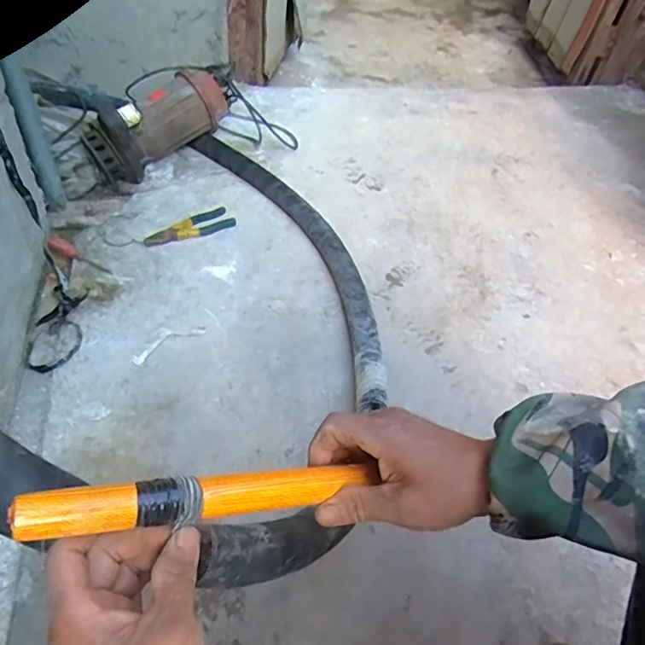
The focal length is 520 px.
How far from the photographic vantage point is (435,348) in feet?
3.19

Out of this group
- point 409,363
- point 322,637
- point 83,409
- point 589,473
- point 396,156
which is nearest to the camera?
point 589,473

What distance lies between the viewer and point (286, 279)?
103.8cm

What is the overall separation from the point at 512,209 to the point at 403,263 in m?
0.38

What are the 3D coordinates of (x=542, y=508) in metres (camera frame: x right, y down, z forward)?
(0.131, 0.111, 0.311)

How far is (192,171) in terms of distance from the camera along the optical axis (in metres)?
1.24

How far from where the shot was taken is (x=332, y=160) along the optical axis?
135.6 centimetres

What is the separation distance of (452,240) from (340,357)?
1.439 ft

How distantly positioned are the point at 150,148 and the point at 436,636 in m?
1.07

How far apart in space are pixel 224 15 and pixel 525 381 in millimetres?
1155

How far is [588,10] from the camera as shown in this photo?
1.72 m

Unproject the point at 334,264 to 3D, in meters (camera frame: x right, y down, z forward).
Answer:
(0.023, -0.118, 1.051)

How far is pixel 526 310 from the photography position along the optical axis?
1061 millimetres

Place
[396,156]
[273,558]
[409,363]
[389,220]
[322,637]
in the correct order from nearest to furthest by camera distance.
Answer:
[273,558]
[322,637]
[409,363]
[389,220]
[396,156]

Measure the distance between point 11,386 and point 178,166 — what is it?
0.66 metres

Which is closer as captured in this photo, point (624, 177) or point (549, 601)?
point (549, 601)

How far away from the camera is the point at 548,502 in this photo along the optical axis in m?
0.31

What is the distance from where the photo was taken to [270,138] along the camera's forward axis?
133.1cm

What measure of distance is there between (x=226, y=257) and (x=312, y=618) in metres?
0.68

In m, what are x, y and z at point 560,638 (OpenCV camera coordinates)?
(0.304, 0.403, 0.665)

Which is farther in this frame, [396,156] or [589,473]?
[396,156]

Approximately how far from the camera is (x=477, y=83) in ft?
7.13

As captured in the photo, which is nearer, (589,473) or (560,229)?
(589,473)
